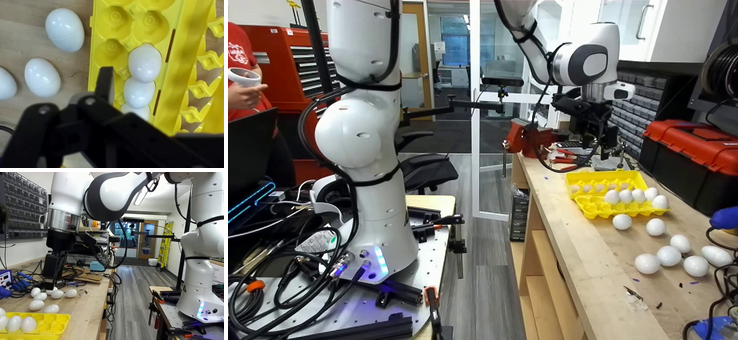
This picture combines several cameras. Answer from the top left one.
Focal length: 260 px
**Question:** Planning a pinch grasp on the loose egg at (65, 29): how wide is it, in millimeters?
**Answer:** 44

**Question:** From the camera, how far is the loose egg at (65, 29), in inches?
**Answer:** 12.6

